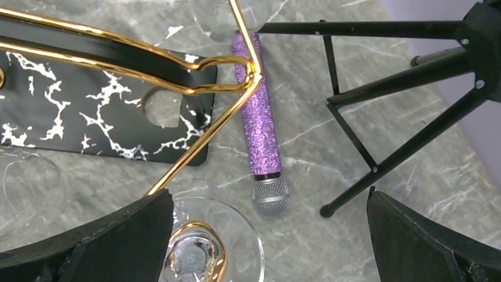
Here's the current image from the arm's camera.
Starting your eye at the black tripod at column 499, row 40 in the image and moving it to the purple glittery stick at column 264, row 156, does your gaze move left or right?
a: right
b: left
b
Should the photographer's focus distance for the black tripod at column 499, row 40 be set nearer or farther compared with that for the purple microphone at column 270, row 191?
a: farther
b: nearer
b
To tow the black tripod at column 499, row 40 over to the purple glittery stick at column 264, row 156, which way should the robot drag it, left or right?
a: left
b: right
a
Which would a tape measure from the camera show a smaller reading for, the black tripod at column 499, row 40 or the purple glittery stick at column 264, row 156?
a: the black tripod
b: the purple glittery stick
a
